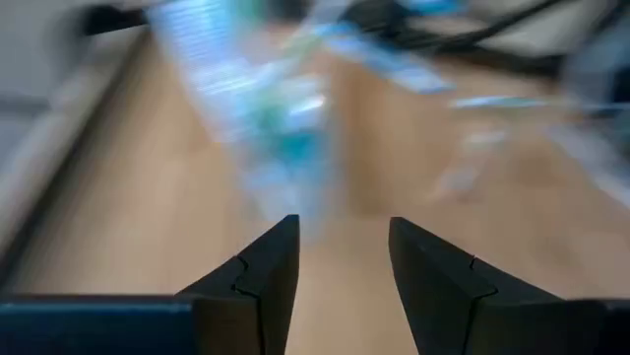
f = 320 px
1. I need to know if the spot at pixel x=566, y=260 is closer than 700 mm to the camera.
yep
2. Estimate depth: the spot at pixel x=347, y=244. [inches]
11.3 in.
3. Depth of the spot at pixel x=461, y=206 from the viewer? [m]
It's roughly 0.351 m from the lens.
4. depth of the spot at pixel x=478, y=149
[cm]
It's roughly 42.4 cm from the lens.
